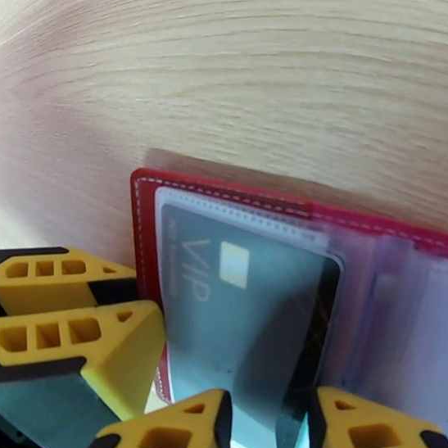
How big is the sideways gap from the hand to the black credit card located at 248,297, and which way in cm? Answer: 0.7 left
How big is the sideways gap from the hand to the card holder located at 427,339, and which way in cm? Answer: 3.6 right
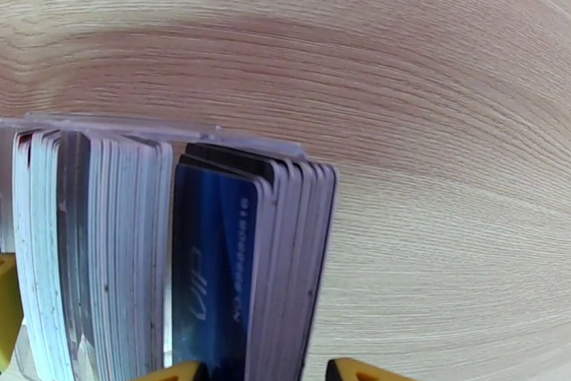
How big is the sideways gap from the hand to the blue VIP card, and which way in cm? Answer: 1.3 left
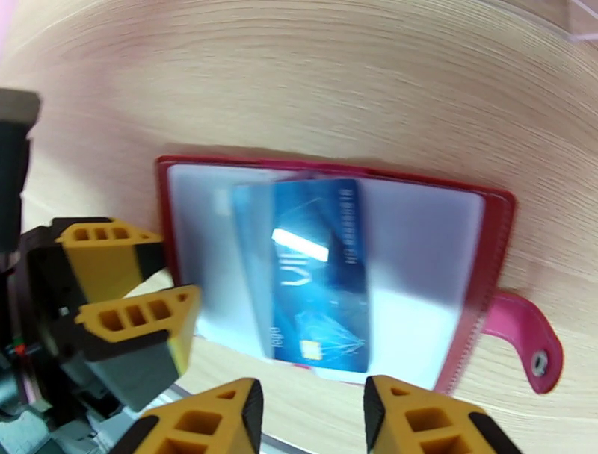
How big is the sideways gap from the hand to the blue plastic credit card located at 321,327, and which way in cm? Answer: 0.3 right
